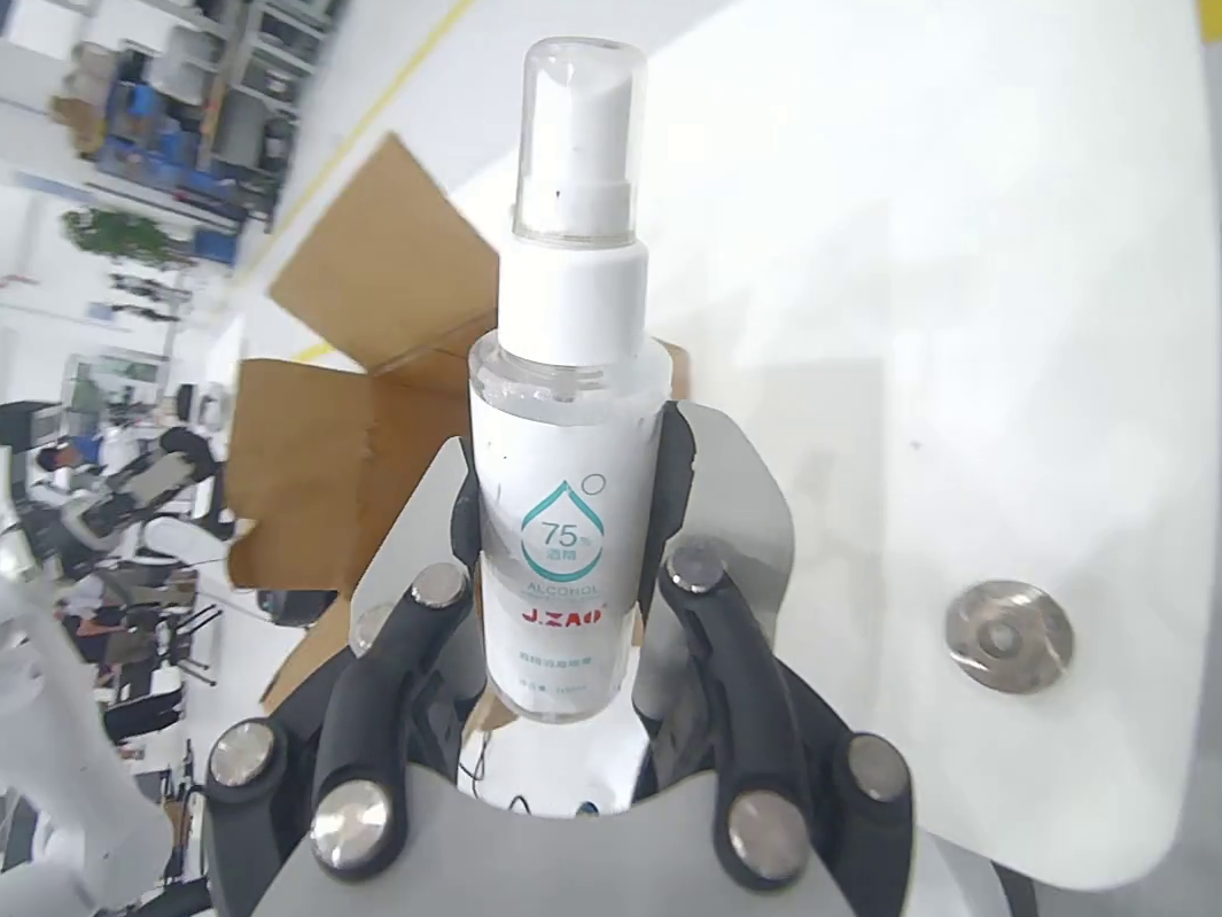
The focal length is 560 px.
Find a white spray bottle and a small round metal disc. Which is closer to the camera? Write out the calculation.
White spray bottle: pixel (565, 406), depth ≈ 9.4 cm
Small round metal disc: pixel (1009, 636), depth ≈ 26.3 cm
Comparison: 9.4 < 26.3
Closer to the camera: white spray bottle
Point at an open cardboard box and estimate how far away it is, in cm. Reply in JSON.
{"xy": [344, 461], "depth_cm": 57.1}
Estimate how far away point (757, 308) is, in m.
0.41
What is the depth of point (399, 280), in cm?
40.6
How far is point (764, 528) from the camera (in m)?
0.09
